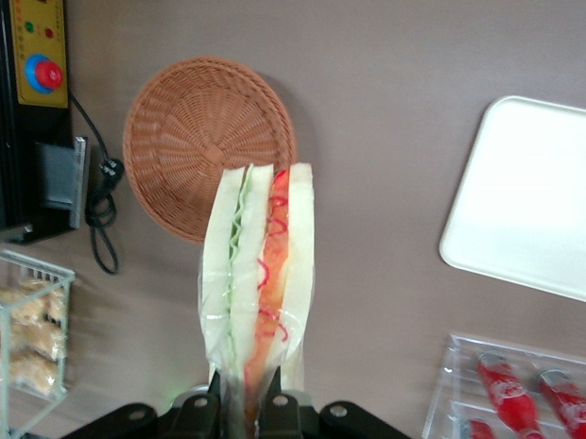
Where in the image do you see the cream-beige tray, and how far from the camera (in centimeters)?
(528, 211), 54.3 centimeters

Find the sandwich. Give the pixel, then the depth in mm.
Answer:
(258, 268), 161 mm

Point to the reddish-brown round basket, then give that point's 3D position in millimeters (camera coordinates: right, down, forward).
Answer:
(209, 143), at (-138, -125, 609)

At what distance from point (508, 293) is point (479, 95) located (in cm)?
30.9

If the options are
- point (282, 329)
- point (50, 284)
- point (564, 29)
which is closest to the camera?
point (282, 329)

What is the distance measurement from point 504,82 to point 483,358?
16.88 inches

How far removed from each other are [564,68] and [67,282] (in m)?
0.908

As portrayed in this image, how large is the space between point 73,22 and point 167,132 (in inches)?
9.85

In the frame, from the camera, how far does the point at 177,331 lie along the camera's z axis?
721 millimetres

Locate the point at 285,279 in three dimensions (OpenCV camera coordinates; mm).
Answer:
(-3, 27, 163)

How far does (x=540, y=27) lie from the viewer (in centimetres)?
49.6

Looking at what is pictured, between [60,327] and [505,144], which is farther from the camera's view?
[60,327]

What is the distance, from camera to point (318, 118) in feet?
1.900

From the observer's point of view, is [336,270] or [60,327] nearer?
[336,270]

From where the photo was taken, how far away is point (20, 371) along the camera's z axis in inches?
29.05

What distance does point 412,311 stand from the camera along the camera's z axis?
61.6 centimetres

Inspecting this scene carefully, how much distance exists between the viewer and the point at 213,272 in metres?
0.165

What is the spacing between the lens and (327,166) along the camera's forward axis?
1.946 ft

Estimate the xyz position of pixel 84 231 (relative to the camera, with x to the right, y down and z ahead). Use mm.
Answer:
(-408, 24, 714)

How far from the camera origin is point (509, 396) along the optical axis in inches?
20.00
